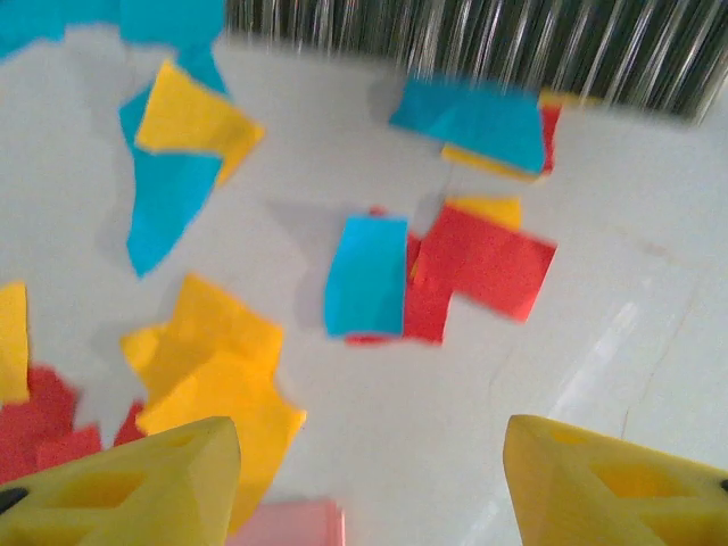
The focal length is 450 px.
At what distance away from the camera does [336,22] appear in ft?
0.45

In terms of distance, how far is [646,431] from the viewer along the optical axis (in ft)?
0.68

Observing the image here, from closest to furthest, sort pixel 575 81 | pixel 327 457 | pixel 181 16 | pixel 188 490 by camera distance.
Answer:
pixel 188 490 → pixel 575 81 → pixel 327 457 → pixel 181 16

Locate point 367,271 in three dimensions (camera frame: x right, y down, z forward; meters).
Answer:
(0.002, -0.001, 0.214)

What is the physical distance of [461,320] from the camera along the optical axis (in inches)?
8.37

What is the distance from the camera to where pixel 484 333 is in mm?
212

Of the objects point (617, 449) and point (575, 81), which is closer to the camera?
point (617, 449)

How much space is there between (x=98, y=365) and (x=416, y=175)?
0.18m

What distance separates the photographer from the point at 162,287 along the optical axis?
21.5 cm

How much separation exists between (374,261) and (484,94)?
3.91 inches

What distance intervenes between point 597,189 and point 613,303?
0.06 metres

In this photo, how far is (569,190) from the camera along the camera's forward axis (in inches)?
8.65

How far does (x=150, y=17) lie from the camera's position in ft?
0.75

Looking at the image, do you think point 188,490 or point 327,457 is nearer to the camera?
point 188,490

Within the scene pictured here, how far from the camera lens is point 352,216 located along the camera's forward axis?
0.22 m

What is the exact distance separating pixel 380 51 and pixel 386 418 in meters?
0.15

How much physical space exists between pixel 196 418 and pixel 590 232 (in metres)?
0.21

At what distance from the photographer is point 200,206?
219 mm

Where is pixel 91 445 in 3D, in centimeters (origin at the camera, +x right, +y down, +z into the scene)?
(-12.7, 8.0, 20.6)

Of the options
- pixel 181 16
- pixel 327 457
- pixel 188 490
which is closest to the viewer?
pixel 188 490

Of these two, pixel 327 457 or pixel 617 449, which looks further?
pixel 327 457

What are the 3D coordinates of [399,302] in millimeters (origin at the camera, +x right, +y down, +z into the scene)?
(17, 14, 213)

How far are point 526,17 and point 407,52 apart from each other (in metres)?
0.04
